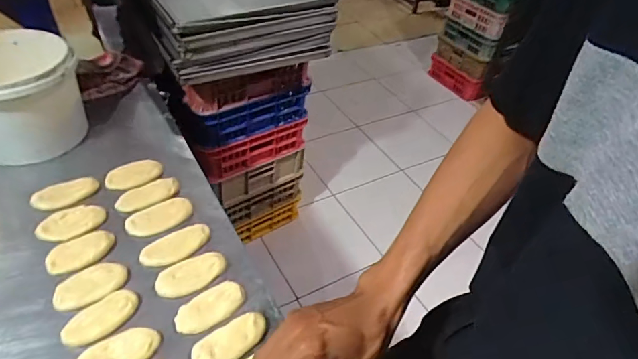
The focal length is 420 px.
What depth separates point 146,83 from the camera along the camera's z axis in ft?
3.349

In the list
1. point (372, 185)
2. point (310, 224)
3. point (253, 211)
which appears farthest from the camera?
point (372, 185)

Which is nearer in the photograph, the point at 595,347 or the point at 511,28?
the point at 595,347

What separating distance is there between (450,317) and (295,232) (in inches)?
51.41

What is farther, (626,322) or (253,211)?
(253,211)

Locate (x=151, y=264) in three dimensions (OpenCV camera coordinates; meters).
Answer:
(-0.256, 0.129, 0.646)

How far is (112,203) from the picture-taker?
72.3 cm

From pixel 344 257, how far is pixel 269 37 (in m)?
0.929

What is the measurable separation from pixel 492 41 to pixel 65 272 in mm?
2430

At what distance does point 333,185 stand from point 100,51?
4.036 feet

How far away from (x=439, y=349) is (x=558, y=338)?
0.666 feet

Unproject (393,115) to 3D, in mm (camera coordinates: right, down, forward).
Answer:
(439, -376, 2495)

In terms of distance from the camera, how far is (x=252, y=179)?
1492mm

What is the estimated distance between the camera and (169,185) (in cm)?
75.1

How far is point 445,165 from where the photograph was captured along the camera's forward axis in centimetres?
45.1

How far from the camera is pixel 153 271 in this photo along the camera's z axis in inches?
25.20

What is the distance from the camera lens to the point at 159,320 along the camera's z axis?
58.8 centimetres

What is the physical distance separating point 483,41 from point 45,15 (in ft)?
7.647

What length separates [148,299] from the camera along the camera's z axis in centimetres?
60.4

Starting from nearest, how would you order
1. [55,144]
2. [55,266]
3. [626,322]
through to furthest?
1. [626,322]
2. [55,266]
3. [55,144]

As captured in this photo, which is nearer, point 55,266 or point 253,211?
point 55,266

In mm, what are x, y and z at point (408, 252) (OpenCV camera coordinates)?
(88, 72, 416)

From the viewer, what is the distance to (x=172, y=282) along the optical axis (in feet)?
2.033
